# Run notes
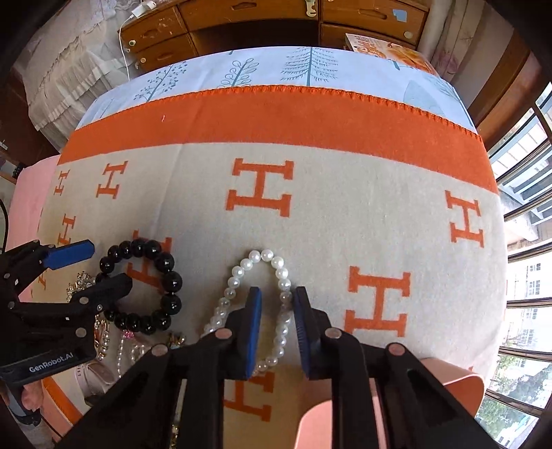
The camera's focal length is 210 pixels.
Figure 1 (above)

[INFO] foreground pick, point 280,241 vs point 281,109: point 280,241
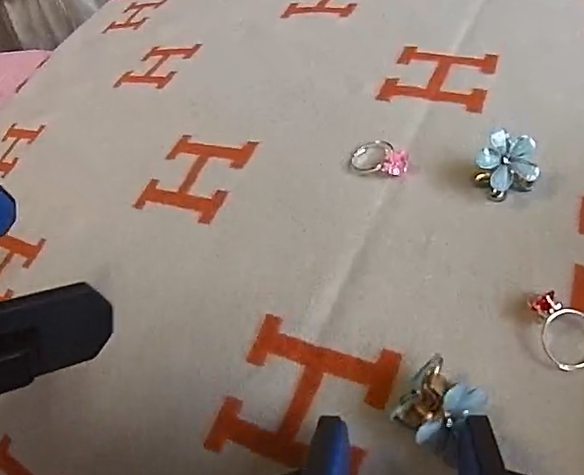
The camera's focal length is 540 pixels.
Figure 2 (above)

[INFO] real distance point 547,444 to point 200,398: 9.8 centimetres
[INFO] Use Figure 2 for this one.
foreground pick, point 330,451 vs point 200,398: point 330,451
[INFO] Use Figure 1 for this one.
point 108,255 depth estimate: 13.8 centimetres
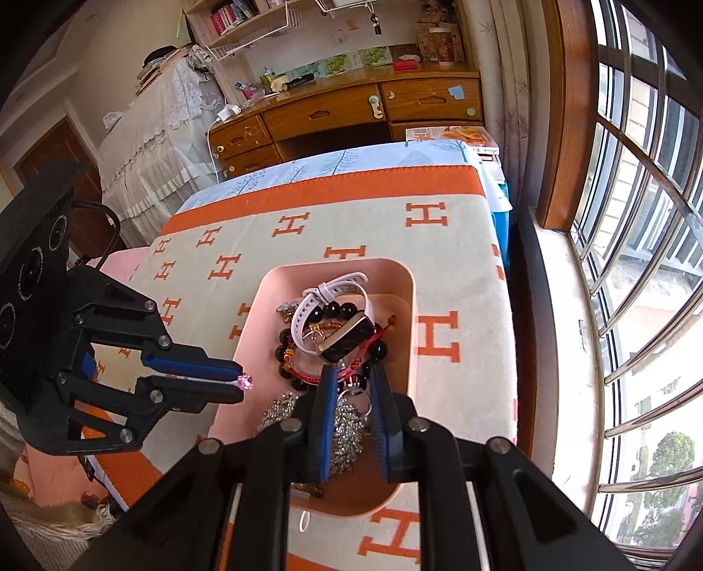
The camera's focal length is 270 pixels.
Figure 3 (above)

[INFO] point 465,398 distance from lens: 16.6 centimetres
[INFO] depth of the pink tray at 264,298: 21.9 centimetres
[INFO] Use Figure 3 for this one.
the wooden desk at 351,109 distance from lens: 77.5 centimetres
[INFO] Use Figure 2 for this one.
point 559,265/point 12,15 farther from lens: point 12,15
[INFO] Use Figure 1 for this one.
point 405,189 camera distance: 13.4 centimetres
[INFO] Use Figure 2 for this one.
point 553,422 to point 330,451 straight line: 5.9 centimetres
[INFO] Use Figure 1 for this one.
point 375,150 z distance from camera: 14.4 centimetres
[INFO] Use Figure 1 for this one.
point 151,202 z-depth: 15.5 centimetres
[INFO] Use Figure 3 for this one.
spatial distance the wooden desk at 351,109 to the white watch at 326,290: 87.9 centimetres
